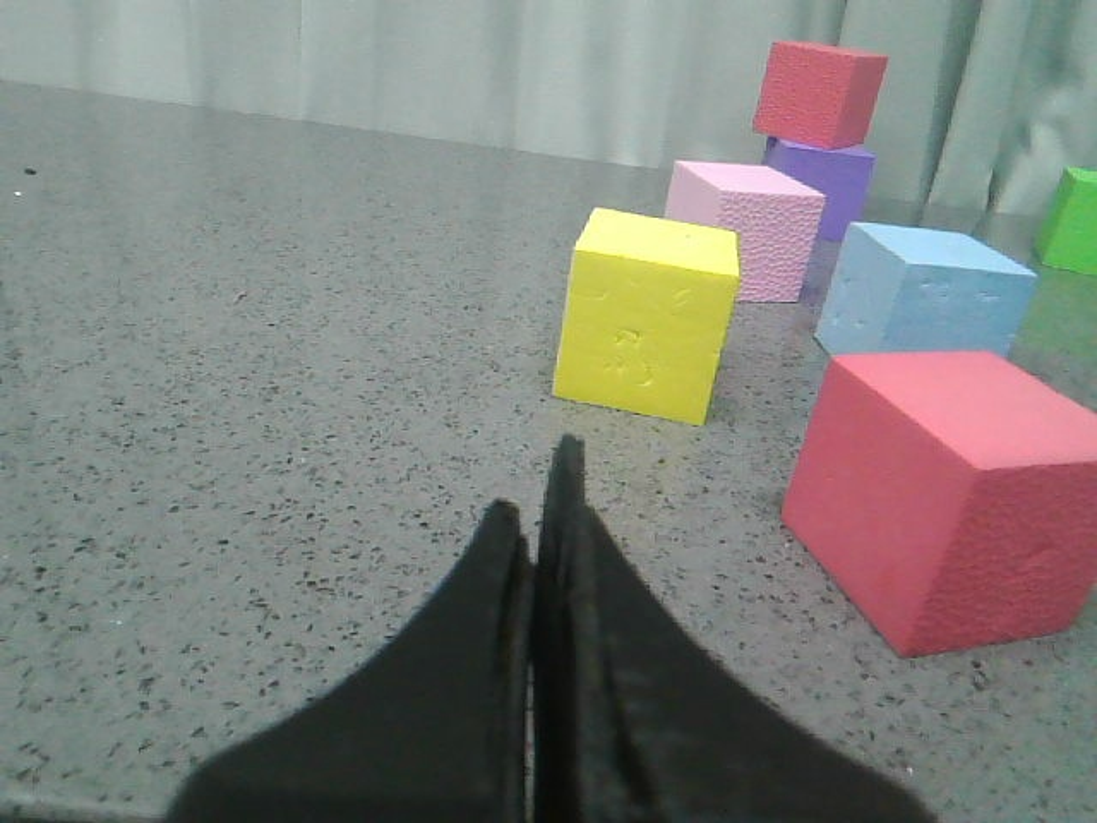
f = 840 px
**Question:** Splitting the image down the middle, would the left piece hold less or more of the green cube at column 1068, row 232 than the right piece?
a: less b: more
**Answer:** a

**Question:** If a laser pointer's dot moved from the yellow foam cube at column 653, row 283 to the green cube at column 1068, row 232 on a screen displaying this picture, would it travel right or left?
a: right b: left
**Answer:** a

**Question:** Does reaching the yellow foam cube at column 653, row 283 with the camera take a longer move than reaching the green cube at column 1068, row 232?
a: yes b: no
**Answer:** b

